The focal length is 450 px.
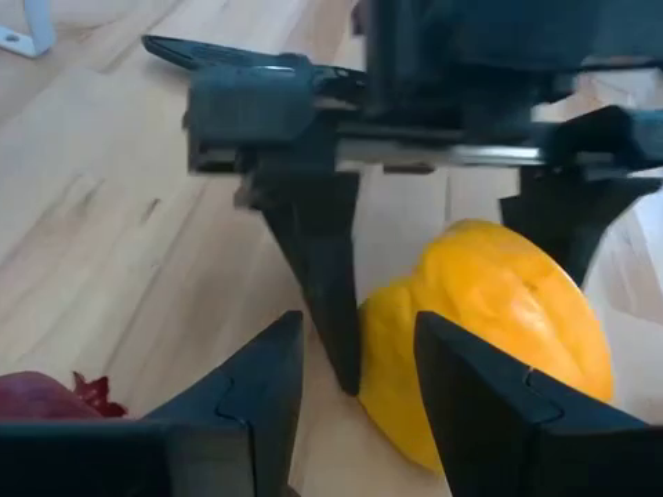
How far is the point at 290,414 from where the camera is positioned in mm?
82

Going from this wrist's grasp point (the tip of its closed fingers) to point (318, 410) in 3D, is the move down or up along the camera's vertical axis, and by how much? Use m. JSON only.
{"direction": "down", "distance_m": 0.039}

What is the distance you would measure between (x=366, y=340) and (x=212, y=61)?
190 mm

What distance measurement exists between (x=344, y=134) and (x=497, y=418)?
0.094m

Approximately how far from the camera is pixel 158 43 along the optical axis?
0.826 ft

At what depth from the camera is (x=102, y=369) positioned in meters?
0.152

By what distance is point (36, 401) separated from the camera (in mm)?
112

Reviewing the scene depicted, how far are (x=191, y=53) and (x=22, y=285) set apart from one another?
0.159m

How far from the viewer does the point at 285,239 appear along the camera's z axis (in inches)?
6.09

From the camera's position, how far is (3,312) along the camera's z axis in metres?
0.155

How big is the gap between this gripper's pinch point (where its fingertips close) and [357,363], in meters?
0.043

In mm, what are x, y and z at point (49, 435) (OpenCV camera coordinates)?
(-22, 14, 33)

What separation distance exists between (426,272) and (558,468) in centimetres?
8.4

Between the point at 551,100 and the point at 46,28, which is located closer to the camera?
the point at 551,100

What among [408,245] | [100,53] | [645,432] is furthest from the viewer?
[100,53]

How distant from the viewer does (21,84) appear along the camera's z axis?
0.728 feet

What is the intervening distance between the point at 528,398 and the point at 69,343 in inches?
5.93

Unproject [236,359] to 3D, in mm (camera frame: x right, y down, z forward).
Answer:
(-16, 19, 76)

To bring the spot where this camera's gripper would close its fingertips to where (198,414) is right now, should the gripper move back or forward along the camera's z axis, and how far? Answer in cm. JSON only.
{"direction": "back", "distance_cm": 5.2}

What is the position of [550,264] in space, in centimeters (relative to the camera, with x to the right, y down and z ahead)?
(6.9, 0.5, 14.2)

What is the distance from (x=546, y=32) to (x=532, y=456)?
9.0 cm

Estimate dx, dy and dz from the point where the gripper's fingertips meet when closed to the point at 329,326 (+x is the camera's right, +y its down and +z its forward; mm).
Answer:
(-9, 5, 33)

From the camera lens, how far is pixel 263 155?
12.0 cm

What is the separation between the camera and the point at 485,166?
0.554ft

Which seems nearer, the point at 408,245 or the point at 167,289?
the point at 167,289

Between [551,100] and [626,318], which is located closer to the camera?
[551,100]

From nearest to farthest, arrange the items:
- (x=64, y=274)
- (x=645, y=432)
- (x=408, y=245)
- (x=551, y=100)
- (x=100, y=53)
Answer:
(x=645, y=432)
(x=551, y=100)
(x=64, y=274)
(x=408, y=245)
(x=100, y=53)
